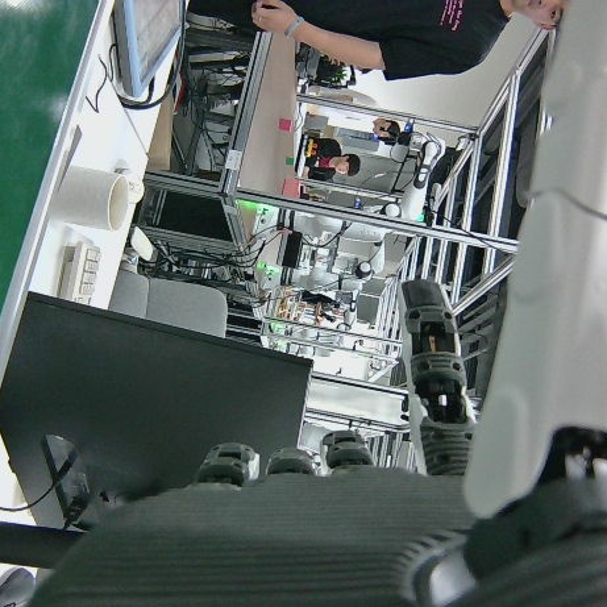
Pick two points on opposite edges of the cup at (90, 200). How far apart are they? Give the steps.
Real span ≈ 8.0 cm
Endpoints: (86, 226), (95, 170)
Span in pixels = √((95 − 86)² + (226 − 170)²) = 57 px
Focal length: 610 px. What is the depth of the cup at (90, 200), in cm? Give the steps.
Depth = focal length × real span ÷ span in pixels = 610 × 8.0 ÷ 57 = 85.6 cm
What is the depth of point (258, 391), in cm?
53.5
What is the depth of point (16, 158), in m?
0.243
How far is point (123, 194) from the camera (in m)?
0.923
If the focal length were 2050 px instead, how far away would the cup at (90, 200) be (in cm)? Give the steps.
Depth = focal length × real span ÷ span in pixels = 2050 × 8.0 ÷ 57 = 287.7 cm
